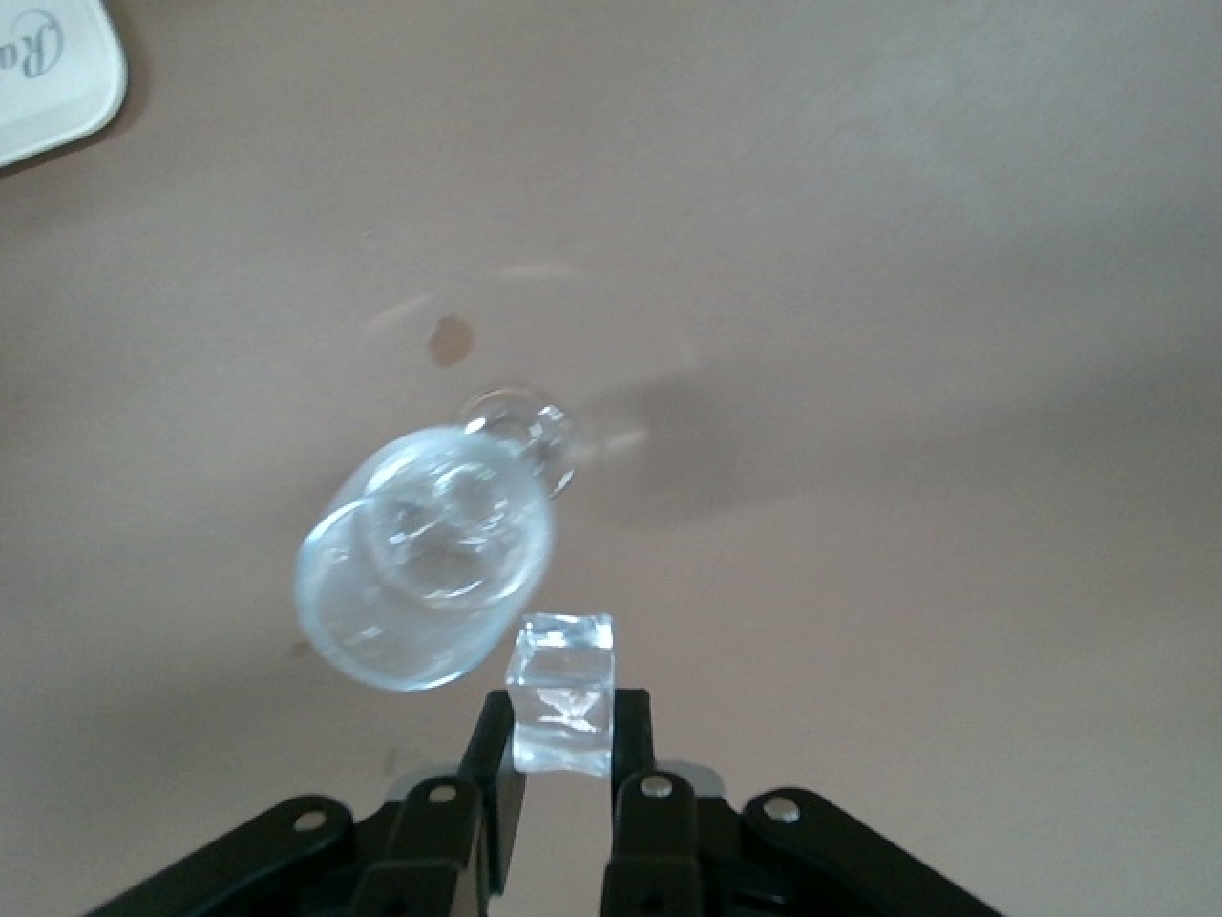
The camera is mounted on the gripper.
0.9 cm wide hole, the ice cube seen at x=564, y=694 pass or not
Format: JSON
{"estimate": false}
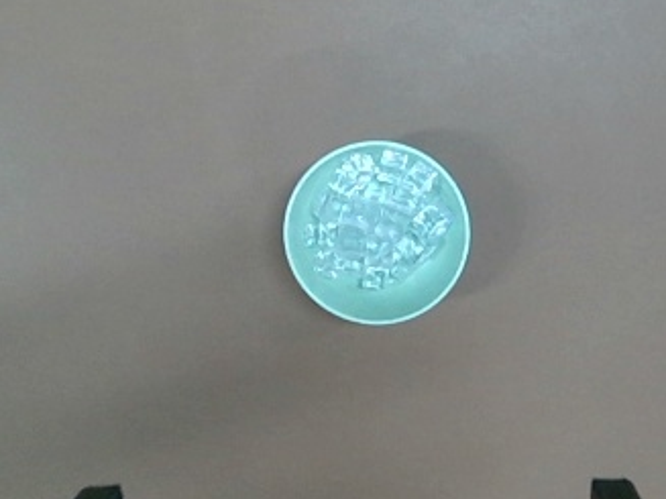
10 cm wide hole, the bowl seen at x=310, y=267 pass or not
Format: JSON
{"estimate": false}
